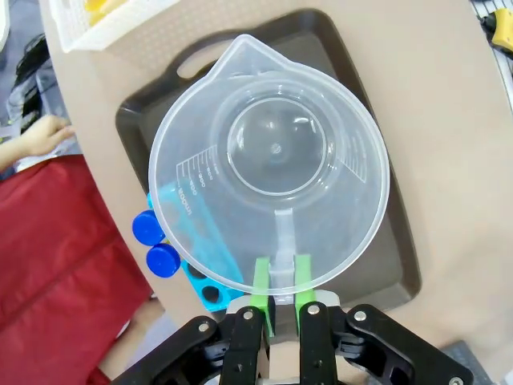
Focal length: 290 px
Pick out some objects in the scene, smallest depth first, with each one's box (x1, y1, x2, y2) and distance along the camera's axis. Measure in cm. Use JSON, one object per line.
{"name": "blue cap", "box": [132, 210, 165, 246], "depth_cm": 26.3}
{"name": "blue cap", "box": [147, 244, 180, 278], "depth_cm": 27.0}
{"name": "white plastic basket", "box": [50, 0, 180, 52], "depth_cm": 27.5}
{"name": "dark brown tray", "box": [116, 10, 421, 309], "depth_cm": 36.4}

